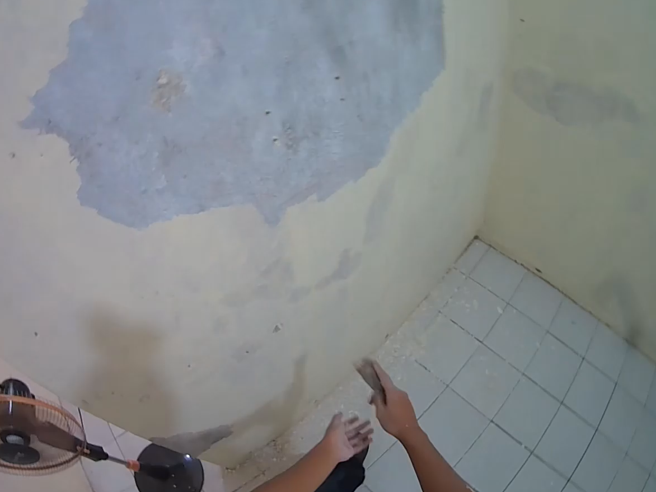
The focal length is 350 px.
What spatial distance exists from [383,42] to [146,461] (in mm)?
1922

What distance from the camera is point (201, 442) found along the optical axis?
94.3 cm

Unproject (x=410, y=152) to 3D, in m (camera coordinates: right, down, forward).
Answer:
(0.252, -0.272, 0.990)

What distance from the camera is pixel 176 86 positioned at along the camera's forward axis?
1.359 feet

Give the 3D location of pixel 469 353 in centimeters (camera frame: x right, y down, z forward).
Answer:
(73.3, 54.4, 159.7)

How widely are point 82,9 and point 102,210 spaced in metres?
0.290

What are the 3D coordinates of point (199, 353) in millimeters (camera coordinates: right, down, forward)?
(-288, 255, 736)

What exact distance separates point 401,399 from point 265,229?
44.1 centimetres

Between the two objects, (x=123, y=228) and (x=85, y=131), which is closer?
(x=85, y=131)

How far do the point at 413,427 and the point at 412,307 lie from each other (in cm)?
123.9

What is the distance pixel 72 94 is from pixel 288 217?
49.0cm

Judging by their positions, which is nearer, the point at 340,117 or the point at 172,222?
the point at 172,222

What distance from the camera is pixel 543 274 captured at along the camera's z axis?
1.710 m

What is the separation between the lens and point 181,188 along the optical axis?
0.505 meters

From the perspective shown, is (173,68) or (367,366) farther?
(367,366)

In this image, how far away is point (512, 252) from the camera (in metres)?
1.863

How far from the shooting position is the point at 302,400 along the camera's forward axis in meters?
1.355

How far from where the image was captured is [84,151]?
1.183ft

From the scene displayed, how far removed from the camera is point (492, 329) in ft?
5.419

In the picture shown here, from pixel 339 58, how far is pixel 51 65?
1.694ft

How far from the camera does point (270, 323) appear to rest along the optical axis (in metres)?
0.889

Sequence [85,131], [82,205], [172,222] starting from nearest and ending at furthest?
1. [85,131]
2. [82,205]
3. [172,222]

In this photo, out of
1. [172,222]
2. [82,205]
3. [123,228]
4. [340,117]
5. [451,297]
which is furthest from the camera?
[451,297]
